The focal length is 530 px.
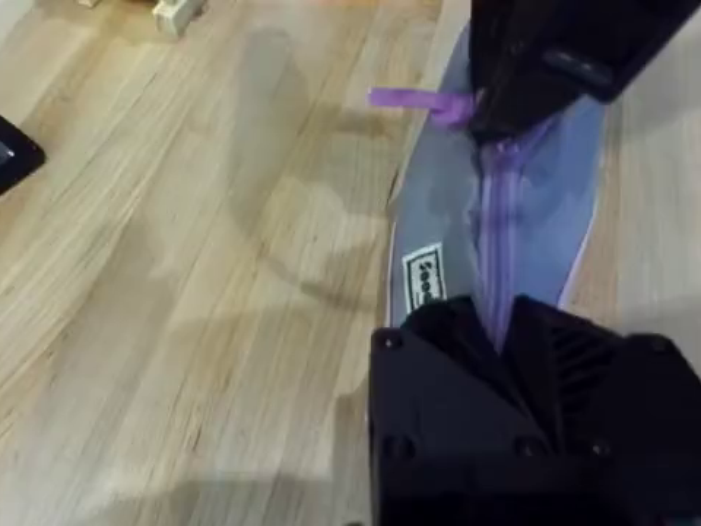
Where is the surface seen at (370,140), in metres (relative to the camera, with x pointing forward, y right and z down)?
(0.335, 0.013, -0.077)

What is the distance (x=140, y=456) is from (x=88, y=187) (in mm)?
157

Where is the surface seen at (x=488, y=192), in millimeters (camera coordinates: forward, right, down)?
(198, 52, -26)

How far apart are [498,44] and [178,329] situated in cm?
19.8

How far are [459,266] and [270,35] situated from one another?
0.847ft

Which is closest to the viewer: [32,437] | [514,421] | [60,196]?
[514,421]

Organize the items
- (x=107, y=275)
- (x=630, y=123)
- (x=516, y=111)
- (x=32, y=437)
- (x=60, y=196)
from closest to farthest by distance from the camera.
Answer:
(x=516, y=111)
(x=32, y=437)
(x=107, y=275)
(x=60, y=196)
(x=630, y=123)

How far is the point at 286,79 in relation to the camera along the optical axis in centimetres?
35.7

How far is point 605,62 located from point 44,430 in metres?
0.271

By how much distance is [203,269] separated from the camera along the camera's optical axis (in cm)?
28.9

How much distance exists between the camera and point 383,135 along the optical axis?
0.338 m

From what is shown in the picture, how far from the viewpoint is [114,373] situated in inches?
10.29

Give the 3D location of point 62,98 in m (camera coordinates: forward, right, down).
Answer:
(0.341, -0.182, -0.104)

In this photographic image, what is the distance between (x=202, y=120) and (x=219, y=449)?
0.200 m

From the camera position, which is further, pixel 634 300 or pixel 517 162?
pixel 634 300

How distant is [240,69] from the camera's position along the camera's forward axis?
1.179ft

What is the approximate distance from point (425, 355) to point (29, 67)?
0.339m

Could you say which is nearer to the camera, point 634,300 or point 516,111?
point 516,111

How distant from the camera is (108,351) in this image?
0.874ft

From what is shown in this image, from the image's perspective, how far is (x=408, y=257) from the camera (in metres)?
0.214

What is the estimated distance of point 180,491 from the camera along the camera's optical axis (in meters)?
0.238

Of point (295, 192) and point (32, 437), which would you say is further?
point (295, 192)

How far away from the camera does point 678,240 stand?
311 millimetres
